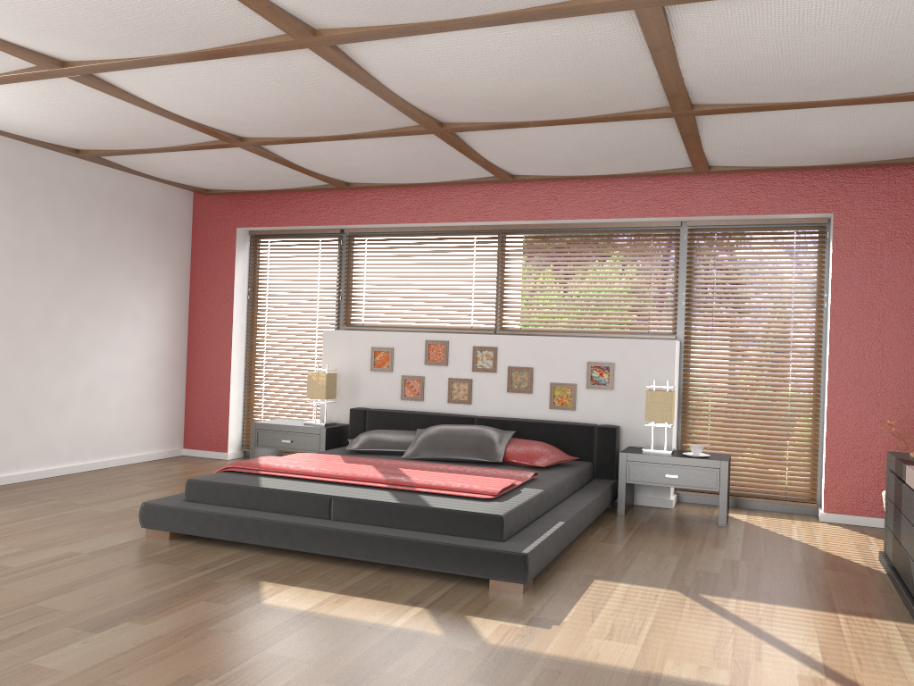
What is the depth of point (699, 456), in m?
5.30
